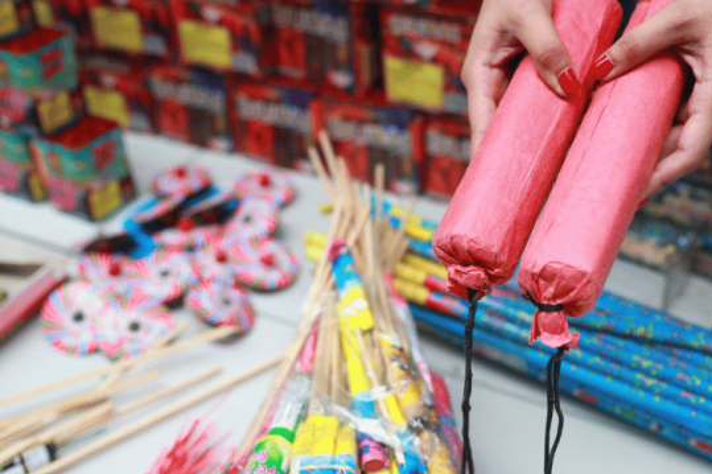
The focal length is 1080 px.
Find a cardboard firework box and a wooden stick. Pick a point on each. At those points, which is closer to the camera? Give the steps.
Cardboard firework box: at (81, 159), depth ≈ 110.4 cm
Wooden stick: at (148, 420), depth ≈ 90.4 cm
Comparison: 90.4 < 110.4
Closer to the camera: wooden stick
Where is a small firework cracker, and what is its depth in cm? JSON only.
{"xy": [134, 326], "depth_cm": 98.5}
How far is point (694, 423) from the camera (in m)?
0.84
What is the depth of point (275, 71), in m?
1.19
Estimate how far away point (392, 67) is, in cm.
109.7
